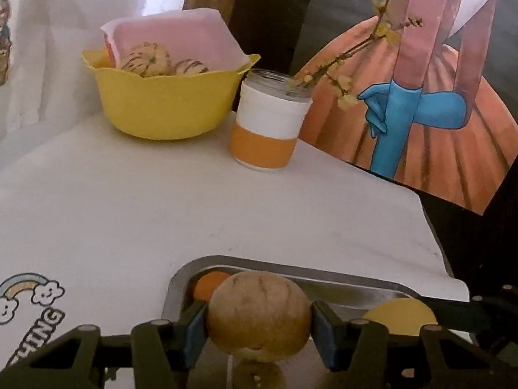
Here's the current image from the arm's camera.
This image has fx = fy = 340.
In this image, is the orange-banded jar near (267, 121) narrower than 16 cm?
yes
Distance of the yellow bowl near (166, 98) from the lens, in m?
0.319 m
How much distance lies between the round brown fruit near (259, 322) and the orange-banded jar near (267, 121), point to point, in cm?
27.2 cm
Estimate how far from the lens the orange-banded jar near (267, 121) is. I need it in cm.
35.4 cm
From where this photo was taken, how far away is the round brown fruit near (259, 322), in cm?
12.9 cm
